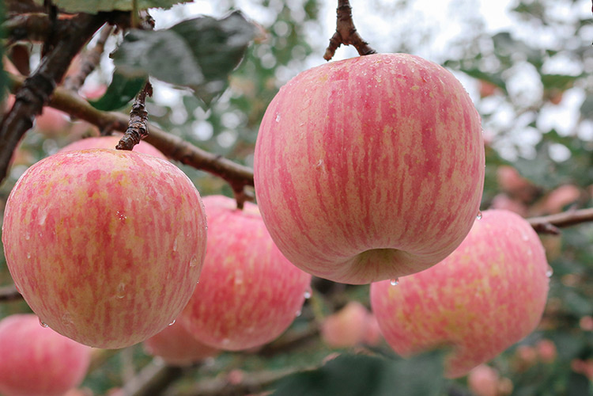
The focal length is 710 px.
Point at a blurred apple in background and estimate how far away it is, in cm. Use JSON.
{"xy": [469, 295], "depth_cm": 33.7}
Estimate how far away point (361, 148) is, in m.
0.241
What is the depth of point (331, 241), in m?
0.254
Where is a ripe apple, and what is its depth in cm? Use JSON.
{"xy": [369, 168], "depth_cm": 24.2}
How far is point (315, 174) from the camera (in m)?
0.246
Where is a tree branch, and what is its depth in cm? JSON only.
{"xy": [155, 137], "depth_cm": 34.1}
